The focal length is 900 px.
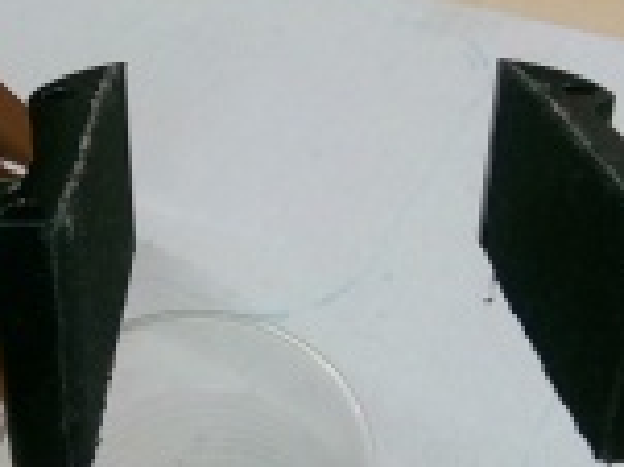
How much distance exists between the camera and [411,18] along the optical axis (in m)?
0.415

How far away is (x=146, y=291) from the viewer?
0.310 m

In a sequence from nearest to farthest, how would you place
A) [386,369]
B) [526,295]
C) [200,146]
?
1. [526,295]
2. [386,369]
3. [200,146]

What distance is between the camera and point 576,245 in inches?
3.58

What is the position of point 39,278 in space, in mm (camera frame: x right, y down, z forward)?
(-24, 4, 77)

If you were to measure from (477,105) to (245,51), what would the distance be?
10.9 centimetres

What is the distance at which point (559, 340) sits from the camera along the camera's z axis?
0.316 ft

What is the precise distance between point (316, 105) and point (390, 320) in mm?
118

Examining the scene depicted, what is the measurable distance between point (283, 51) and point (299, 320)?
0.513 ft

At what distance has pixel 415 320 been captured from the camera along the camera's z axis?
11.51 inches

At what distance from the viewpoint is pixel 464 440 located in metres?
0.261

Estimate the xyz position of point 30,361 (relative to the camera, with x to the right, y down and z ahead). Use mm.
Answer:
(-25, 11, 80)

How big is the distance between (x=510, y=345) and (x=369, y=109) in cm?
12.7

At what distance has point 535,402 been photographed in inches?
10.57

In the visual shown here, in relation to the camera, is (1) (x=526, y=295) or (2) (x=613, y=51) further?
(2) (x=613, y=51)

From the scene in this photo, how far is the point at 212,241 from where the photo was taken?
1.059 feet

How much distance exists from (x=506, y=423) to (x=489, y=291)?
4.9 cm

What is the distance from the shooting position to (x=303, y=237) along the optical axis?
0.322 metres

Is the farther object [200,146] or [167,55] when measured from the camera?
[167,55]

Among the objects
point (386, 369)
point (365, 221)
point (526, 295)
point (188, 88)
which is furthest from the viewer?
point (188, 88)

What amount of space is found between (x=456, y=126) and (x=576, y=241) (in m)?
0.274

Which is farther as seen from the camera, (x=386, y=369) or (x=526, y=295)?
(x=386, y=369)

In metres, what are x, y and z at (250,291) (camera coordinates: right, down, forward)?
(-0.022, 0.019, 0.306)
